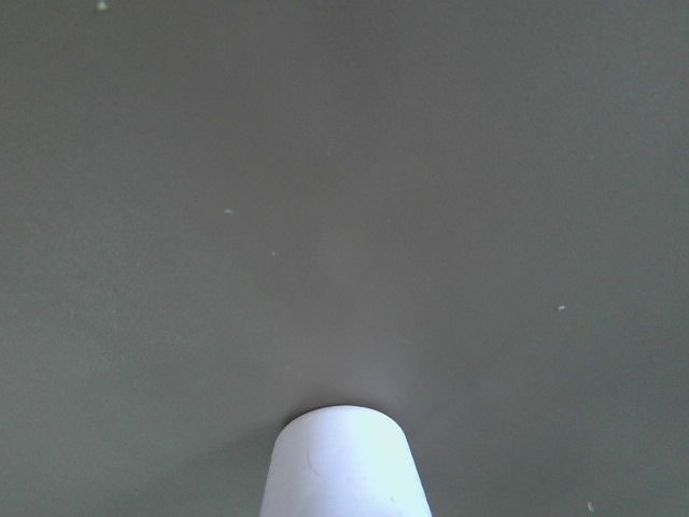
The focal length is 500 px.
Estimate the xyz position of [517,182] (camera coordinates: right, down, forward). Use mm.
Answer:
(52, -24, 150)

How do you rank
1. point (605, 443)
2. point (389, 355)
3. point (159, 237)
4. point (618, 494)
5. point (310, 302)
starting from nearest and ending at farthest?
point (159, 237), point (310, 302), point (389, 355), point (605, 443), point (618, 494)

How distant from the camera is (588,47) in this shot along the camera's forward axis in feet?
0.418

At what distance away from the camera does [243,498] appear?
25.1 centimetres

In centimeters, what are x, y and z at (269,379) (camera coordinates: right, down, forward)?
(-3.0, 4.7, 19.8)

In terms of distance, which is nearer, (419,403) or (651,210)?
(651,210)

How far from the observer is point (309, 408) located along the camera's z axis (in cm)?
21.2

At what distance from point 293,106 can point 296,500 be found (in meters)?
0.131

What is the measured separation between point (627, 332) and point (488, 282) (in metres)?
0.066

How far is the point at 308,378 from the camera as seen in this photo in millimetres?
199

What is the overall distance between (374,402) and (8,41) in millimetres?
172

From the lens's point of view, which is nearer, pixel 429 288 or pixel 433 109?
pixel 433 109

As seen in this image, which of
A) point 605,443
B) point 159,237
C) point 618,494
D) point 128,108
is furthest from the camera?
point 618,494

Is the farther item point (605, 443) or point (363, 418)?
point (605, 443)

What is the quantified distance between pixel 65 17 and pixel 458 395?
0.612 ft

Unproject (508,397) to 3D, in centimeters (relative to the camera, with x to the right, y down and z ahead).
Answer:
(7.0, 5.9, 21.5)

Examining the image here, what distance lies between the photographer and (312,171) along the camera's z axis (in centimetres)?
14.4

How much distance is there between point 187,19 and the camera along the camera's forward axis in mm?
118

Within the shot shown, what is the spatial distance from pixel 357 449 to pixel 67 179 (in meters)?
0.134

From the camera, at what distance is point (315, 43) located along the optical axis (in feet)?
0.403

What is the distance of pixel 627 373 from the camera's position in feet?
0.687

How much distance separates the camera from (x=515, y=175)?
0.488 feet

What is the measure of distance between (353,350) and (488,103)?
3.99 inches
